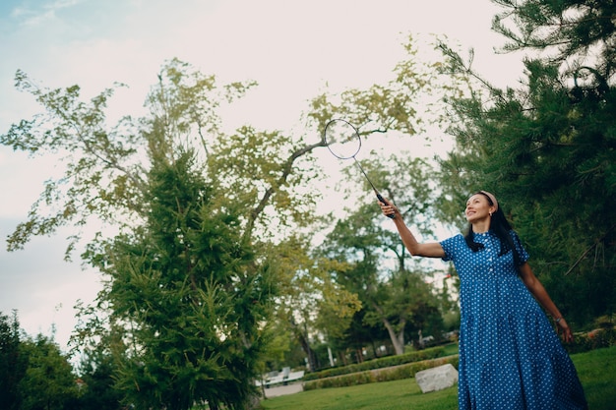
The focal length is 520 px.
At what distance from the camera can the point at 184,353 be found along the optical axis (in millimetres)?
8859

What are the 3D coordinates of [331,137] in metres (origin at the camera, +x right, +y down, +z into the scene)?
(0.83, -2.44, 18.62)

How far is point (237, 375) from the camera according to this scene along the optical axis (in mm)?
9719

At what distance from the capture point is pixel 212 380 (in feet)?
30.1

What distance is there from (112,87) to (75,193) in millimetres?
3956

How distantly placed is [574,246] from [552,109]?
2.75 meters

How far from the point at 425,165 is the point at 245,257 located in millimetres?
28068

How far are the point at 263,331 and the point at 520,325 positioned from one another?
6.74 m

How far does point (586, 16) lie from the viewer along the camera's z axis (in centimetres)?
541

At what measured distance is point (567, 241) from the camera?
716 centimetres

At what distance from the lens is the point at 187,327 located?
901cm

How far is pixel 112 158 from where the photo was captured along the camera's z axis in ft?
59.9

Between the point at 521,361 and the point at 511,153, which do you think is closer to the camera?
the point at 521,361

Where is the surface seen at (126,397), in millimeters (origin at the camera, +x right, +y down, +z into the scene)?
(-3148, 3344, 8984)

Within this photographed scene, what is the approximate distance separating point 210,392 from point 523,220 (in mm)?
6126

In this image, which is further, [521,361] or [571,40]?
[571,40]

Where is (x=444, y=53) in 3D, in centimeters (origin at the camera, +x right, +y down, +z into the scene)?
(153, -170, 582)

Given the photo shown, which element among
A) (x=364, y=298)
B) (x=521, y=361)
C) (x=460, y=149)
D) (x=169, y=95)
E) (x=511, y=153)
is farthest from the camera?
(x=364, y=298)

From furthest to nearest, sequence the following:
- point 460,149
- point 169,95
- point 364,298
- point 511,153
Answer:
point 364,298
point 169,95
point 460,149
point 511,153

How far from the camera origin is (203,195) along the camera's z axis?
10.8 meters

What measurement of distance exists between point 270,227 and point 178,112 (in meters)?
6.85

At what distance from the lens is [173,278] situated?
33.2 feet

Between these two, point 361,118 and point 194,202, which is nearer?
point 194,202
